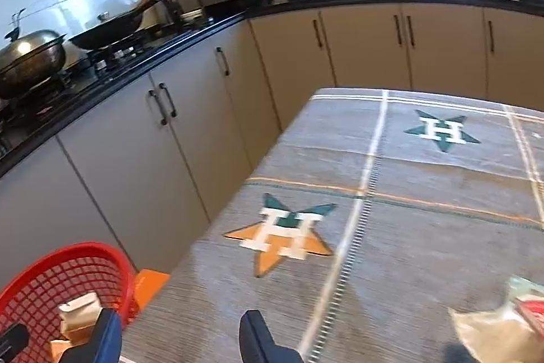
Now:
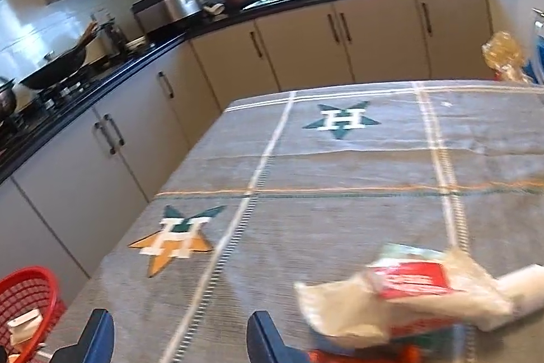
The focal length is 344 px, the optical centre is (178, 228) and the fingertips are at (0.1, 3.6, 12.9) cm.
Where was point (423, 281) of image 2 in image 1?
out of view
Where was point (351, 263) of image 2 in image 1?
[477, 290]
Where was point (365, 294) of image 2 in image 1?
[526, 332]
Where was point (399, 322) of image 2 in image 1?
[541, 361]
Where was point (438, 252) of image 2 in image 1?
out of view
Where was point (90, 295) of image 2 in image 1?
[182, 290]
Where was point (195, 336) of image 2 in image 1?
[322, 355]
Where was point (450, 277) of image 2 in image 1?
out of view
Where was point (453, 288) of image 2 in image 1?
out of view
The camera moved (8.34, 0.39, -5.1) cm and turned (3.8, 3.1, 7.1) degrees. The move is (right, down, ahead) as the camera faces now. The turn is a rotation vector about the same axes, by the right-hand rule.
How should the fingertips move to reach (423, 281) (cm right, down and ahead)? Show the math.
Same point in image 1: out of view, so can't triangulate
Depth by eye ≈ 15.9 cm
Right of the camera ≈ 14.1 cm
Down from the camera ≈ 3.0 cm
From the fingertips = (right, down, depth) - fingertips = (14.1, 3.0, 15.9) - (0.1, 3.6, 12.9) = (14.0, -0.6, 3.0) cm
Between the fingers? no
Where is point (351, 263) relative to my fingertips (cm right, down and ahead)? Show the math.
Same point in image 1: (477, 290)
Lens distortion: too large to triangulate
Depth by eye ≈ 24.3 cm
Right of the camera ≈ 13.5 cm
Down from the camera ≈ 2.7 cm
From the fingertips = (right, down, depth) - fingertips = (13.5, 2.7, 24.3) - (0.1, 3.6, 12.9) = (13.4, -0.9, 11.4) cm
Between the fingers? no
